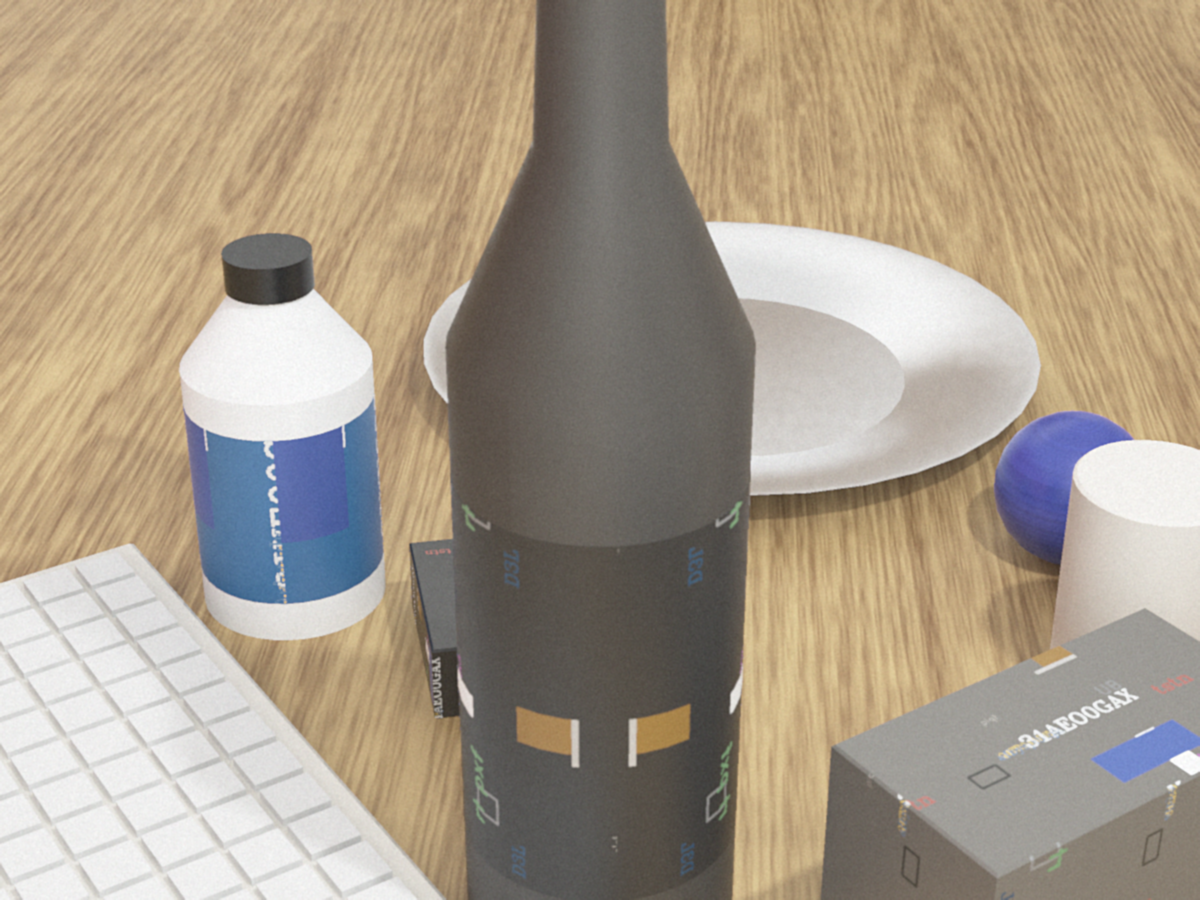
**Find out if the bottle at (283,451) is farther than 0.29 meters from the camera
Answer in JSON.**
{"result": true}

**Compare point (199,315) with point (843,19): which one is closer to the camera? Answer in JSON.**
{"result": "point (199,315)"}

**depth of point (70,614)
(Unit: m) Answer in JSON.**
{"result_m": 0.695}

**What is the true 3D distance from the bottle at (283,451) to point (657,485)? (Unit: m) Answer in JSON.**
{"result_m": 0.232}

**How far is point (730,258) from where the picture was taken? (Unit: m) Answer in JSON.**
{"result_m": 0.971}

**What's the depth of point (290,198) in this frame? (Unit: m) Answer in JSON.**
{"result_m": 1.068}

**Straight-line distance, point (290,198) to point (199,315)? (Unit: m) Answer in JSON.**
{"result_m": 0.145}

